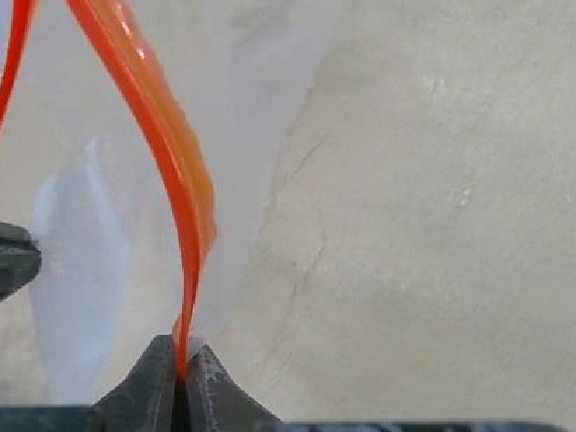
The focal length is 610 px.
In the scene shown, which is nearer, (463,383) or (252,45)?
(463,383)

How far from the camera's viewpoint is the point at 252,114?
38.4cm

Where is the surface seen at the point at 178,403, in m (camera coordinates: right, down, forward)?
(-0.018, 0.031, 0.101)

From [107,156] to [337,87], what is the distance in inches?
7.01

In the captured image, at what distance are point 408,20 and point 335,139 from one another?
7.7cm

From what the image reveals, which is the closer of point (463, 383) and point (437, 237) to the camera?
point (463, 383)

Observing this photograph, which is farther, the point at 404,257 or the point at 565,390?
the point at 404,257

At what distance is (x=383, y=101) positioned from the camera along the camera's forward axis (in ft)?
1.14

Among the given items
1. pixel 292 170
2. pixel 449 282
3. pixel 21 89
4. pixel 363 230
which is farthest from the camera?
pixel 21 89

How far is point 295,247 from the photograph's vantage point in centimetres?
35.0

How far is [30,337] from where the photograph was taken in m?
0.43

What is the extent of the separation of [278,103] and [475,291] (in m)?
0.16

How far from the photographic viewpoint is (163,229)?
394mm

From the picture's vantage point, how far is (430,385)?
0.994 feet

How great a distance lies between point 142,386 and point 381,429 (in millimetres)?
74

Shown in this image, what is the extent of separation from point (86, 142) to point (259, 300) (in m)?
0.20

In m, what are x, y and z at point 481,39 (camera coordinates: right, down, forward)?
(0.098, -0.091, 0.330)

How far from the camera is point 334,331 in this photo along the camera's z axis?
0.33 m

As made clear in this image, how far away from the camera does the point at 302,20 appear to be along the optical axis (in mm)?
384

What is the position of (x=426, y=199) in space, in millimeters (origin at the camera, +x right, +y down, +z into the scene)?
(69, -8, 324)

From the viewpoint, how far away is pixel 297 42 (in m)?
0.38

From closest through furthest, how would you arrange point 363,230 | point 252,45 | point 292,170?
point 363,230 < point 292,170 < point 252,45
